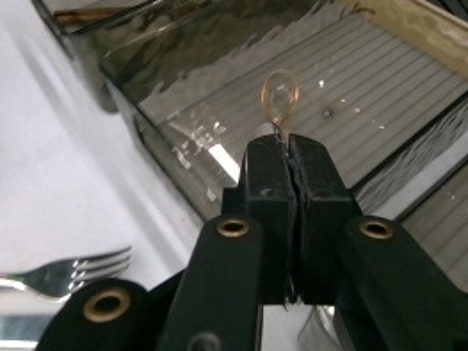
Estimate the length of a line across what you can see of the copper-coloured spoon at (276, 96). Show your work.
Physical span ≈ 3.1 cm
Endpoints: (262, 89), (296, 106)
Apparent span = √((296 − 262)² + (106 − 89)²) = 38 px
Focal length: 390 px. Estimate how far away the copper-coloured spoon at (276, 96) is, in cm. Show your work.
Depth = focal length × physical span ÷ apparent span = 390 × 3.1 ÷ 38 = 31.8 cm
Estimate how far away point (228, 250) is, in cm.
6.5
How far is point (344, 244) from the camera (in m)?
0.071
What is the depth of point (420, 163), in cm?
23.8
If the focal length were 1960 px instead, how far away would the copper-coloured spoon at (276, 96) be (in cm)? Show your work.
Depth = focal length × physical span ÷ apparent span = 1960 × 3.1 ÷ 38 = 159.9 cm
